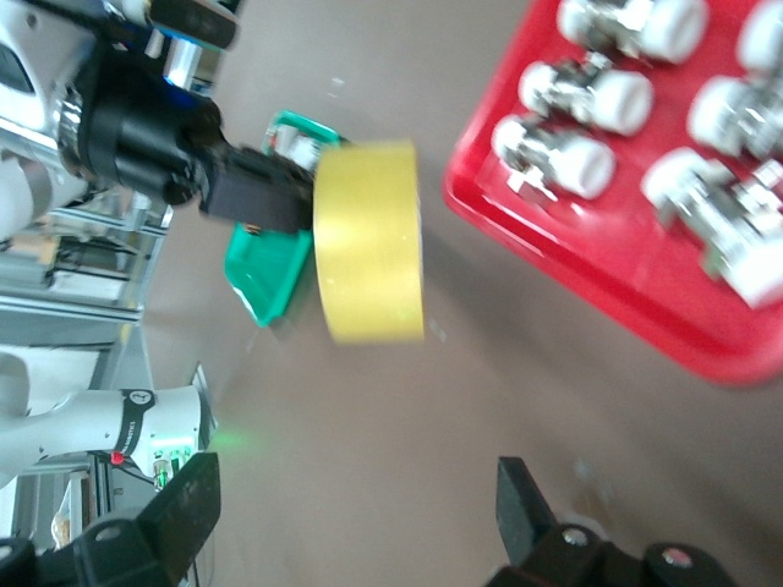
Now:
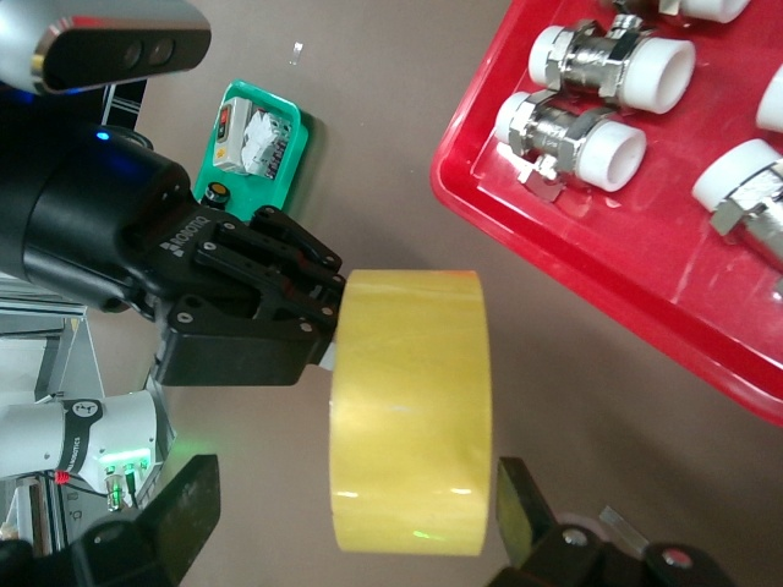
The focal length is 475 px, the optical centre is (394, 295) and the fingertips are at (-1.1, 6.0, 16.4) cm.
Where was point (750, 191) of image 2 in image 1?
[681, 189]
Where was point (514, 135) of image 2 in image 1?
[508, 151]
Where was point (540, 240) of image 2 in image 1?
[528, 236]
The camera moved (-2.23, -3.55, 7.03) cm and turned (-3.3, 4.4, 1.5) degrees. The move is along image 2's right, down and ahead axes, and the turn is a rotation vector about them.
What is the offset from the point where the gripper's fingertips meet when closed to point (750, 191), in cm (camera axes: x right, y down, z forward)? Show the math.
In image 1: (681, 189)
Lens distortion: small
Without the rotation = (681, 189) rotated by (3.3, -4.4, -1.5) degrees = (634, 158)
Shift in x = 634 - 750 = -116 px
Pixels from centre = 634 - 394 = 240 px
Depth = (focal length · move right - pixels from centre · move ahead) / shift = (475 · (-2.23) - 240 · 7.03) / (-116) = (-1059.25 - 1687.2) / (-116) = -2746.45 / (-116) = 23.7 cm
Right of the camera ≈ 18.0 cm
Down from the camera ≈ -5.3 cm
From the fingertips = (right, down, depth) - fingertips = (18.0, -5.3, 23.7) - (-1.1, 6.0, 16.4) = (19.1, -11.3, 7.3) cm
Would closing now pinch that exact spot? no
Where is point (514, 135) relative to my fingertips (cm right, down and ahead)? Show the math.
In image 1: (508, 151)
Lens distortion: small
Without the rotation = (508, 151) rotated by (3.3, -4.4, -1.5) degrees = (468, 121)
Shift in x = 468 - 514 = -46 px
Pixels from centre = 468 - 394 = 74 px
Depth = (focal length · move right - pixels from centre · move ahead) / shift = (475 · (-2.23) - 74 · 7.03) / (-46) = (-1059.25 - 520.22) / (-46) = -1579.47 / (-46) = 34.3 cm
Right of the camera ≈ 8.7 cm
Down from the camera ≈ -11.7 cm
From the fingertips = (right, down, depth) - fingertips = (8.7, -11.7, 34.3) - (-1.1, 6.0, 16.4) = (9.8, -17.7, 17.9) cm
Would closing now pinch that exact spot? no
